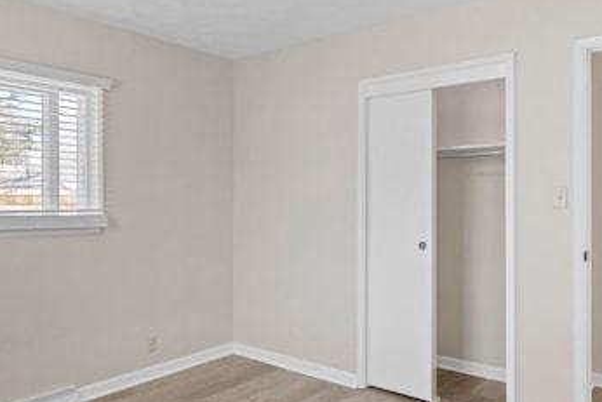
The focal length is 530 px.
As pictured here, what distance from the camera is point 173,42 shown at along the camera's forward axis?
3.96 meters

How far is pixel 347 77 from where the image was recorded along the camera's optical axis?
12.6ft

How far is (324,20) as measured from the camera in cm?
357

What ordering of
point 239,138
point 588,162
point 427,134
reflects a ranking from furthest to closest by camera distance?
point 239,138, point 427,134, point 588,162

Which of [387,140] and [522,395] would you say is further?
[387,140]

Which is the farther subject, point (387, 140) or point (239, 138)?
point (239, 138)

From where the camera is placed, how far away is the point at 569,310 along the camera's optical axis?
2.90 m

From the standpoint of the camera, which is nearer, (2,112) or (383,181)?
(2,112)

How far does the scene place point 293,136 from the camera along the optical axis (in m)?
4.12

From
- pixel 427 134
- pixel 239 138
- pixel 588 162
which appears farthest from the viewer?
pixel 239 138

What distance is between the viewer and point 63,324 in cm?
329

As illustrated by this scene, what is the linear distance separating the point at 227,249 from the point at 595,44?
2926mm

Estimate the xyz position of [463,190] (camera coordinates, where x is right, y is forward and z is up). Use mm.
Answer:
(1223, 4097, 77)

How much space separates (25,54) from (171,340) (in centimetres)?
219

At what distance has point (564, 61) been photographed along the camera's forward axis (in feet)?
9.65

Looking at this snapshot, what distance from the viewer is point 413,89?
3523mm

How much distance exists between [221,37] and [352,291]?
2069 mm

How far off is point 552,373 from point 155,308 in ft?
8.51

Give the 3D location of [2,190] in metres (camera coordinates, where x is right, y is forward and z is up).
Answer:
(-1.76, 3.05, 0.06)

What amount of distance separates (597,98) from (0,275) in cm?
402

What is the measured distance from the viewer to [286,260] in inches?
164

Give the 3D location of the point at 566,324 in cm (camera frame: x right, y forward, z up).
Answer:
(141, 291, -66)

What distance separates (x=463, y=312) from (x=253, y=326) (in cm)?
166
